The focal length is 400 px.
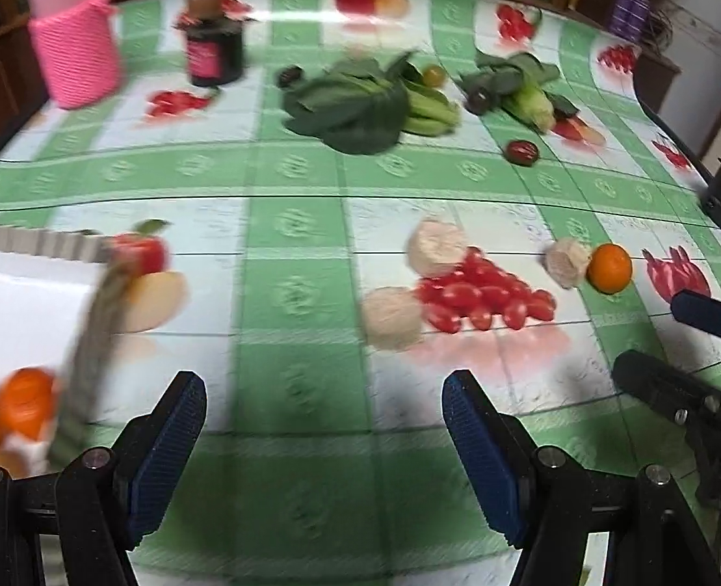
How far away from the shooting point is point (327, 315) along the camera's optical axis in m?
0.189

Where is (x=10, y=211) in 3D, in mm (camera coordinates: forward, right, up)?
(198, -245, 54)

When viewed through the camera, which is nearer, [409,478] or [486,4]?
[409,478]

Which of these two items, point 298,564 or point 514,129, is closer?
point 298,564

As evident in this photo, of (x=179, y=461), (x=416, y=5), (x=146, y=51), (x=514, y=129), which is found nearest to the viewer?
(x=179, y=461)

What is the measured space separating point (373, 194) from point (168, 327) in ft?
0.471

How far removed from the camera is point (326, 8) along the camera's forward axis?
1.265 ft

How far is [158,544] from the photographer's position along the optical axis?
0.117 meters

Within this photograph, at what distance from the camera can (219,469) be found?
0.140 m

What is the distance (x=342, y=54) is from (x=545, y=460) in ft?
1.394

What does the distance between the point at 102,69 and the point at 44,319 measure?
10.20 inches

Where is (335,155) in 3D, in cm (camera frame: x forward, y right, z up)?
(26.2, -1.6, 9.3)

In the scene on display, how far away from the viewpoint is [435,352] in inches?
7.25

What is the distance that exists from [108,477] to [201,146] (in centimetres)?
24.7

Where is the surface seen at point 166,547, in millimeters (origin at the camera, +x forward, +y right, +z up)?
(116, -70, -98)

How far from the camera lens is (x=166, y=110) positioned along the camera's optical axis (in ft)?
0.929

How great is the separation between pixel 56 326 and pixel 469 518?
0.681 feet

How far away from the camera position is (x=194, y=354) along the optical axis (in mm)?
167

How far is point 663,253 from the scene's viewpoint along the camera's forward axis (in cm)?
25.8

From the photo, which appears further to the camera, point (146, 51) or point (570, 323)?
point (146, 51)

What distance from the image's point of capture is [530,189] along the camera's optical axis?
0.889 feet

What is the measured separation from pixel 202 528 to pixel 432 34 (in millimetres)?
516

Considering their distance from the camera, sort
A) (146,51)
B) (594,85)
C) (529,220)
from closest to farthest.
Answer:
(529,220)
(146,51)
(594,85)
